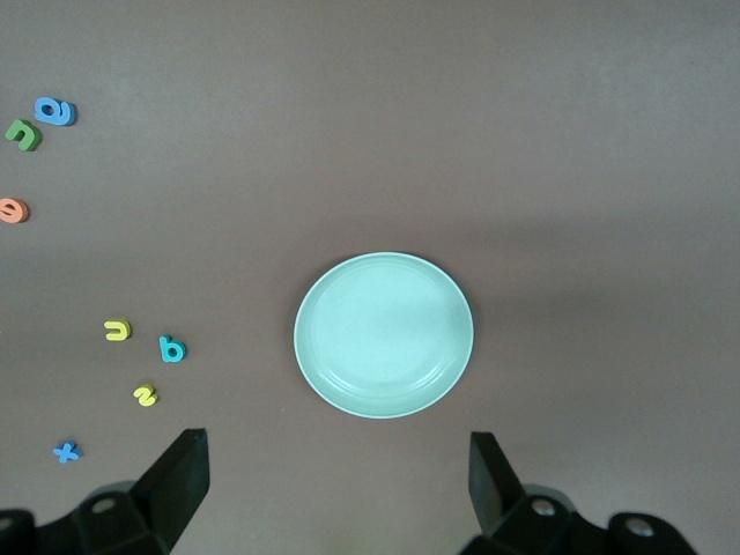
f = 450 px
how far is it the green plate located at (383, 335) to point (482, 355)
[inches] No need to be exact. Don't use digits.
five inches

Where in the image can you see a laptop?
not in view

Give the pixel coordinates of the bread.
no bread in this image

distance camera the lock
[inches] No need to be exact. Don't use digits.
not found

